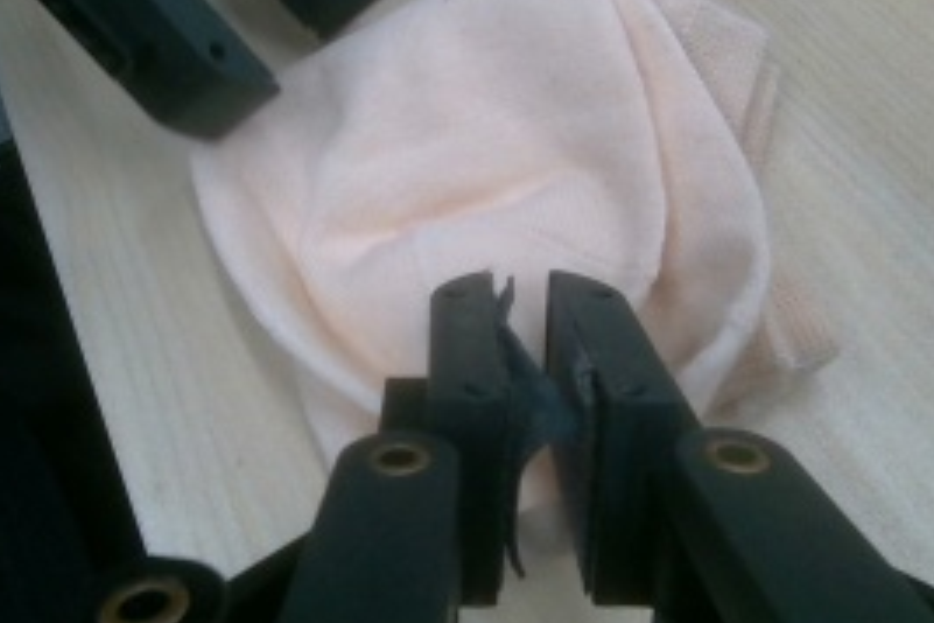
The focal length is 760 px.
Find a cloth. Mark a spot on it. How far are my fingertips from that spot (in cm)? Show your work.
Where the fingertips would meet: at (509, 327), depth ≈ 11.2 cm
Cloth: at (515, 134), depth ≈ 13.2 cm
Ahead = object depth - fingertip depth = 13.2 - 11.2 = 2.0 cm
Right of the fingertips ≈ 0.3 cm
Down from the fingertips ≈ -3.2 cm
Straight-line distance = sqrt(ahead^2 + right^2 + down^2) = sqrt(2.0^2 + 0.3^2 + (-3.2)^2) = 3.8 cm
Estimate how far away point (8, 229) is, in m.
0.265
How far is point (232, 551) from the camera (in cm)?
12.9
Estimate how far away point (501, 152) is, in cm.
13.5
